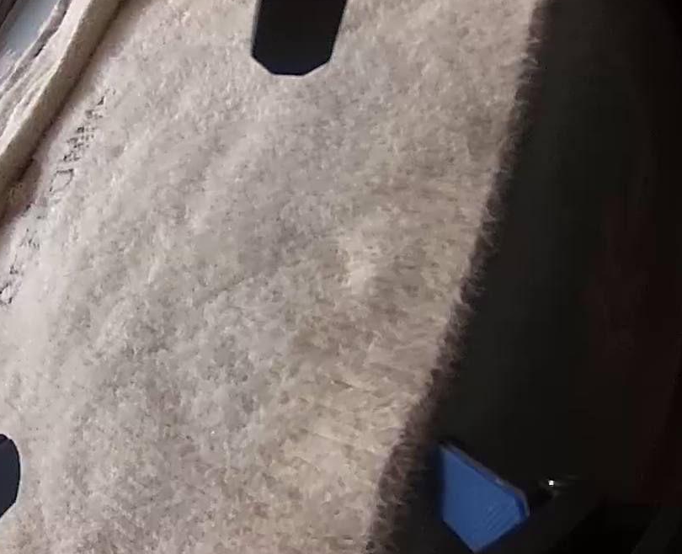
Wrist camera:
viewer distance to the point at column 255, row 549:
6.2 inches
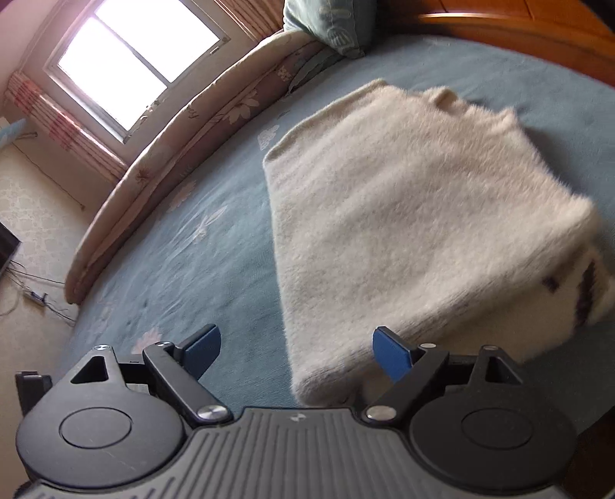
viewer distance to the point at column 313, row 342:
8.3 inches
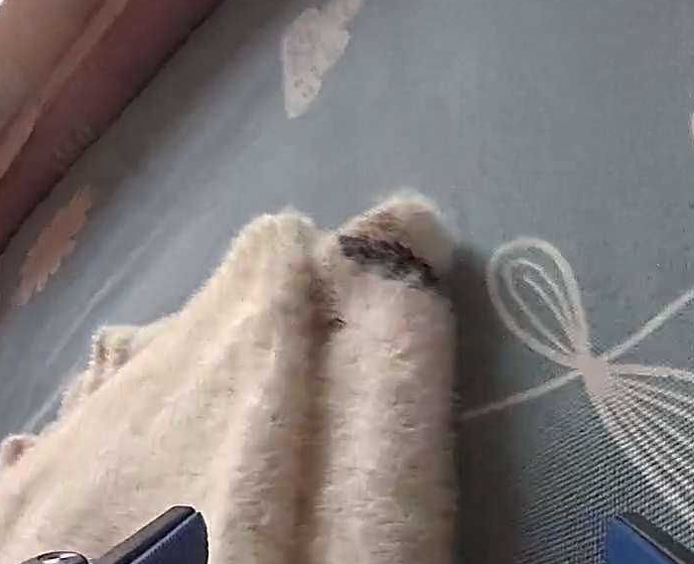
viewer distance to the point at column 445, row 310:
8.3 inches
